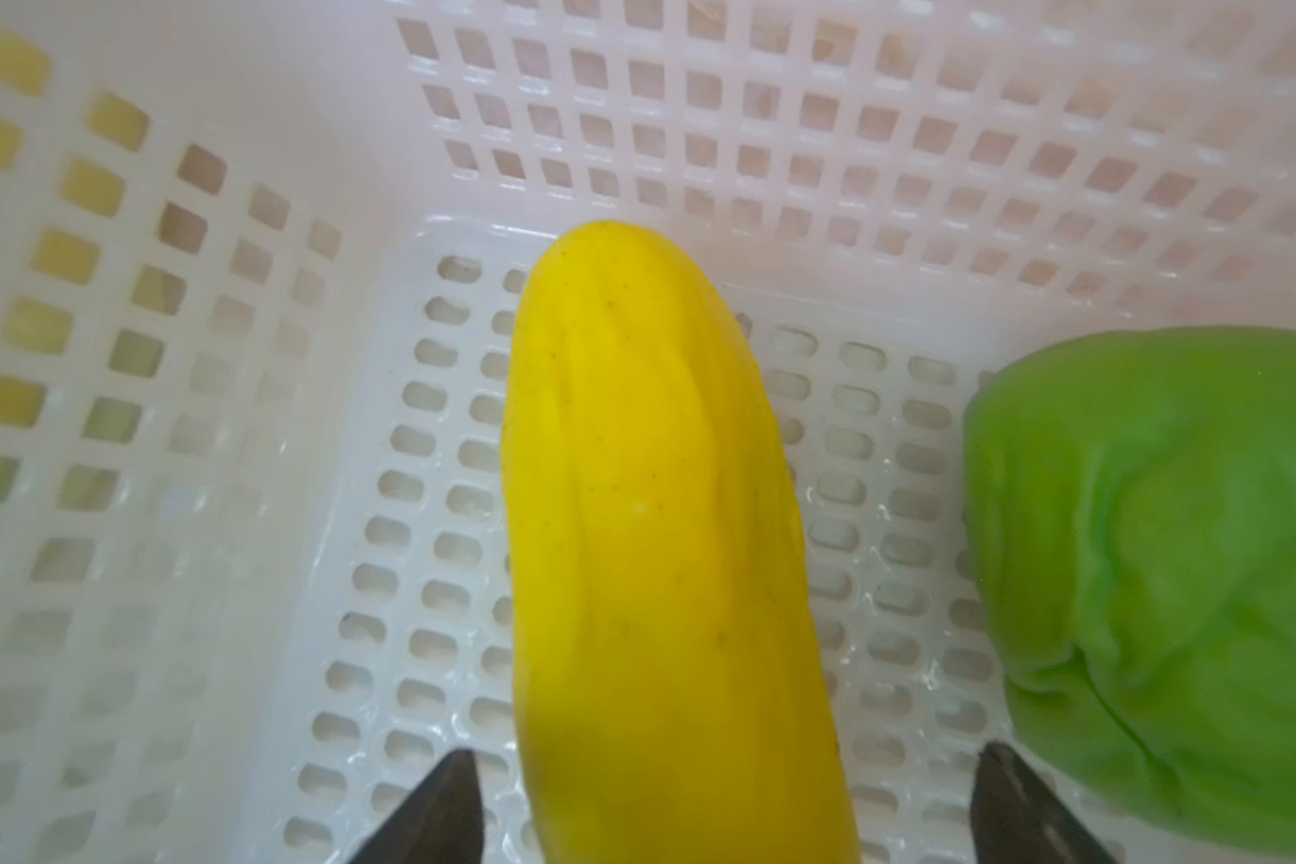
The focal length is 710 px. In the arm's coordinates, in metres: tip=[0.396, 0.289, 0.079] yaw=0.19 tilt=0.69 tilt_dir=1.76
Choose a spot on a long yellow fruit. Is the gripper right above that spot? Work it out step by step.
Long yellow fruit: pixel (665, 598)
Where the gripper would land: (716, 784)
Error right in the image: about -0.007 m
Error up in the image: about 0.023 m
Image right, in the arm's axes = (cos(yaw), sin(yaw)) = (cos(0.19), sin(0.19)) = (0.982, 0.189)
Image up, in the arm's axes = (-sin(yaw), cos(yaw)) = (-0.189, 0.982)
Move = error right * image right + error up * image up = -0.007 * (0.982, 0.189) + 0.023 * (-0.189, 0.982) = (-0.011, 0.021) m
Target = tip + move = (0.396, 0.289) + (-0.011, 0.021) = (0.385, 0.310) m
Distance to move = sqrt((-0.011)^2 + 0.021^2) = 0.024 m
Lined up (within 0.02 m)? 0.024 >= 0.02, so no
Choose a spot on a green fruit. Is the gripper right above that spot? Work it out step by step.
Green fruit: pixel (1227, 587)
Where the gripper would land: (716, 784)
Error right in the image: about 0.068 m
Error up in the image: about 0.024 m
Image right, in the arm's axes = (cos(yaw), sin(yaw)) = (cos(0.19), sin(0.19)) = (0.982, 0.189)
Image up, in the arm's axes = (-sin(yaw), cos(yaw)) = (-0.189, 0.982)
Move = error right * image right + error up * image up = 0.068 * (0.982, 0.189) + 0.024 * (-0.189, 0.982) = (0.062, 0.036) m
Target = tip + move = (0.396, 0.289) + (0.062, 0.036) = (0.458, 0.325) m
Distance to move = sqrt(0.062^2 + 0.036^2) = 0.072 m
Lined up (within 0.02 m)? 0.072 >= 0.02, so no
